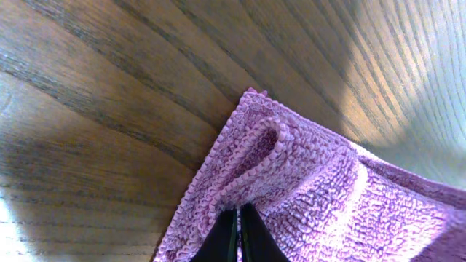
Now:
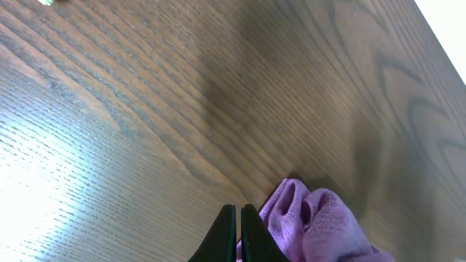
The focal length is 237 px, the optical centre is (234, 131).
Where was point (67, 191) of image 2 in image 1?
out of view
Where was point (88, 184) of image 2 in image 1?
out of view
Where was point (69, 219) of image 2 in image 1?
out of view
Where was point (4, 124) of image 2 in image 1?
out of view
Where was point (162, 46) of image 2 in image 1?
out of view
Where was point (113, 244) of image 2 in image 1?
out of view
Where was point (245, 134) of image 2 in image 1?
out of view
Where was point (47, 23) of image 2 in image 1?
out of view
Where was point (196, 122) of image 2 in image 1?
out of view
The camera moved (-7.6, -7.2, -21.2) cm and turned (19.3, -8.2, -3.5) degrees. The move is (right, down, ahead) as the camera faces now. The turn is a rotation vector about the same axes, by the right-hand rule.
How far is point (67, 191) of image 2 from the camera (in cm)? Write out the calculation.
Match in image 1: out of view, so can't triangulate
Estimated depth ≈ 19.3 cm
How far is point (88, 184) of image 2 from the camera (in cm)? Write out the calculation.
Match in image 1: out of view, so can't triangulate
Estimated depth ≈ 19.8 cm
